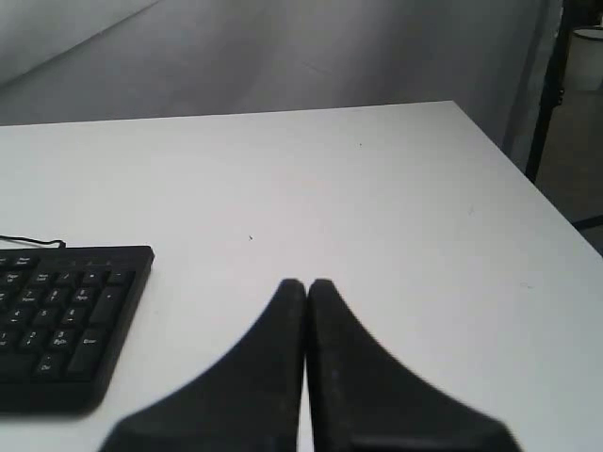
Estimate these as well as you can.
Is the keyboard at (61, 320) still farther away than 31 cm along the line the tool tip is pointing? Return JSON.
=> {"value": false}
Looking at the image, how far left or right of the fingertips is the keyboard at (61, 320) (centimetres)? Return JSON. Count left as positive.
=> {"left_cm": 16.8}
